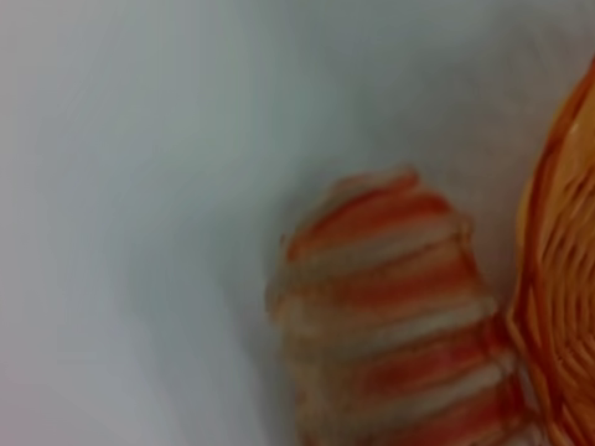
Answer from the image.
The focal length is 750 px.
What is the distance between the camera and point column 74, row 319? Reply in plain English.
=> 8.3 in, roughly.
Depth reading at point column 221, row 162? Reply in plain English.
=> The depth is 9.2 in.
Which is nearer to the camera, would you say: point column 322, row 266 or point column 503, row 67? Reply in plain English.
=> That would be point column 322, row 266.
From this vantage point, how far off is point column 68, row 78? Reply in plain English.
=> Around 8.9 in.
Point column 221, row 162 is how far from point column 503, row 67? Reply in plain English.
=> 4.4 in or so.
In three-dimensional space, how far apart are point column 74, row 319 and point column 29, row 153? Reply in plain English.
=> They're about 2.0 in apart.
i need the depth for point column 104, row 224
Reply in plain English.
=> Approximately 8.6 in.
